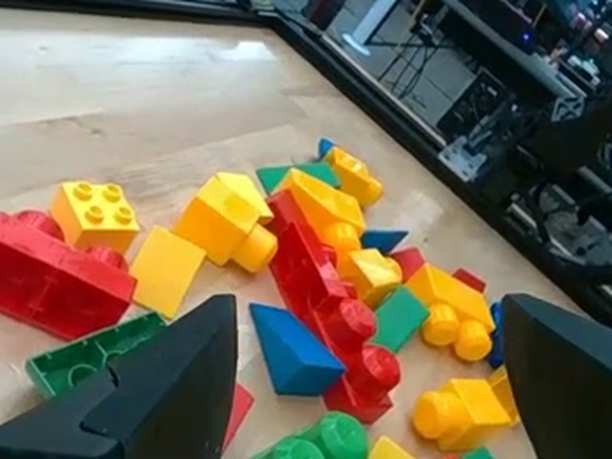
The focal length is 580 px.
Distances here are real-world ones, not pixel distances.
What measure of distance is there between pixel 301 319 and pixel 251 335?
0.127 ft

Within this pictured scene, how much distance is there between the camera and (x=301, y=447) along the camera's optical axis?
0.237 metres

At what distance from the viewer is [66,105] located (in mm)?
374

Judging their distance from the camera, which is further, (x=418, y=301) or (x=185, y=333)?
(x=418, y=301)

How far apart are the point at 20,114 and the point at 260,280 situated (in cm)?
17.4

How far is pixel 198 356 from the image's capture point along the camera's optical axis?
8.0 centimetres

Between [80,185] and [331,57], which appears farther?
[331,57]

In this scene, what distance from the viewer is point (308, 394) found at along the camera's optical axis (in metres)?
0.313

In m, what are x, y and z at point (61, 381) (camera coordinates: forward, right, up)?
(0.215, -0.091, -0.057)

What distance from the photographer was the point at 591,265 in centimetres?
72.7

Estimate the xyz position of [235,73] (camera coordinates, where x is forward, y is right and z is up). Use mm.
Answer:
(589, -72, 159)

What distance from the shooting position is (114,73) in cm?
44.4

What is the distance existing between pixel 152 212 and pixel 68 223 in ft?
0.238

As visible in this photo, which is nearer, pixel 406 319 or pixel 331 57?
pixel 406 319

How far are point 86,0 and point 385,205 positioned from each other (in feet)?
1.077

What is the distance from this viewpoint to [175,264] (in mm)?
298

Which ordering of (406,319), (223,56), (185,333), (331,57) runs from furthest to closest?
(331,57)
(223,56)
(406,319)
(185,333)

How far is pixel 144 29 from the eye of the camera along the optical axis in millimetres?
533

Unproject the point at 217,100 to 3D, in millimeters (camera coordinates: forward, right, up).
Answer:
(523, -80, 117)

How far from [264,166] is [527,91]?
0.919m

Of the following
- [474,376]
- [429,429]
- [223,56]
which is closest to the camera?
[429,429]

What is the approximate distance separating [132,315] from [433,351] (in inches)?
9.24

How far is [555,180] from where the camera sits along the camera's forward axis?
0.703 meters
